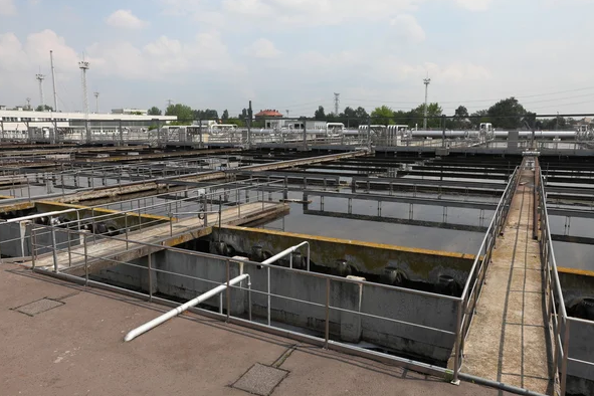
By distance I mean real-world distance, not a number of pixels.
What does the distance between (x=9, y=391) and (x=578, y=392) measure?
27.2 ft

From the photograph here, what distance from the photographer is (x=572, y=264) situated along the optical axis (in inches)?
490

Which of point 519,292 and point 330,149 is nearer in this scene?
point 519,292

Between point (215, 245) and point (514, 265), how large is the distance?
8.94 metres

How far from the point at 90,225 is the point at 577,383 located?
51.8 ft

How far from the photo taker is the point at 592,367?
7318 millimetres

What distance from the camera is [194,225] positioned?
49.3 feet

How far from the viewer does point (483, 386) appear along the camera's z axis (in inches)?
207

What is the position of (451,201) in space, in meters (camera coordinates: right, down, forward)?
(6.04, 0.14, 17.71)

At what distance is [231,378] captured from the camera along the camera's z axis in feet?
18.0

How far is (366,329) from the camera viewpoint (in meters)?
10.8

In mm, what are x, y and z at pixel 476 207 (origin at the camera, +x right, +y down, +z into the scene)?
(6750, 358, 17039)

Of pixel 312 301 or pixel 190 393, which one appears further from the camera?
pixel 312 301

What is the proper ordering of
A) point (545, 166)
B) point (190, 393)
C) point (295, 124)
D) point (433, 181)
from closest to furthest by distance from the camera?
point (190, 393) < point (433, 181) < point (545, 166) < point (295, 124)

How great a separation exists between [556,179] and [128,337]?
84.2 ft

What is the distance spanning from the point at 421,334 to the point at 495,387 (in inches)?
188

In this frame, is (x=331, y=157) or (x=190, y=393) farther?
(x=331, y=157)

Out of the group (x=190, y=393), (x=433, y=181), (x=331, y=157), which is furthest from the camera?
(x=331, y=157)

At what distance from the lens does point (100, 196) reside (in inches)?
837

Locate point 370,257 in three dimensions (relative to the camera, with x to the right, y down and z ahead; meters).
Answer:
(2.03, 1.65, 12.53)

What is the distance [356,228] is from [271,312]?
555 cm

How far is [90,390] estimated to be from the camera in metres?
5.26

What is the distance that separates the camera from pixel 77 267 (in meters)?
9.90
